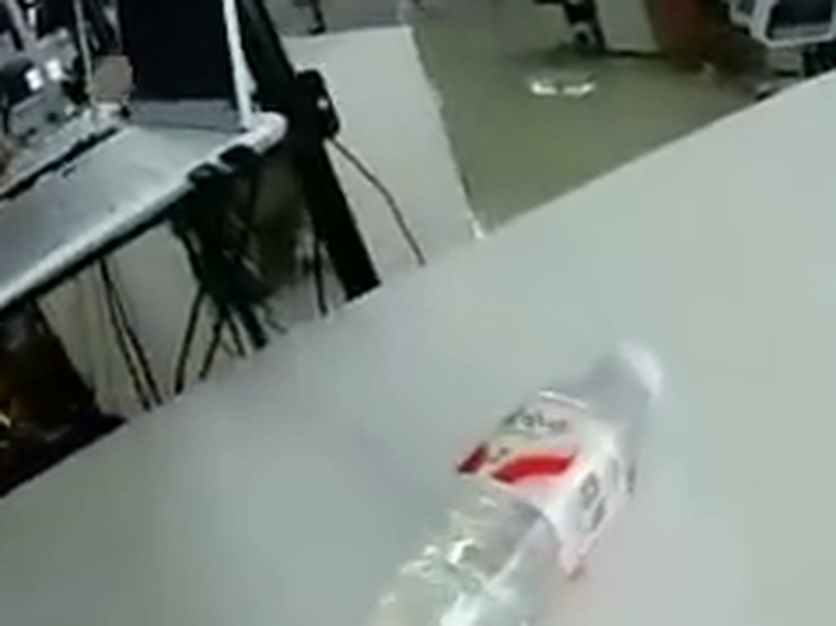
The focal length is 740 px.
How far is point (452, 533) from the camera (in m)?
0.253
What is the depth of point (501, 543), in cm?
24.3
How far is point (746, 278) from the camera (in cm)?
39.0
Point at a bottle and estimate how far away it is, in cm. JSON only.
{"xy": [550, 473], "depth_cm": 25.5}
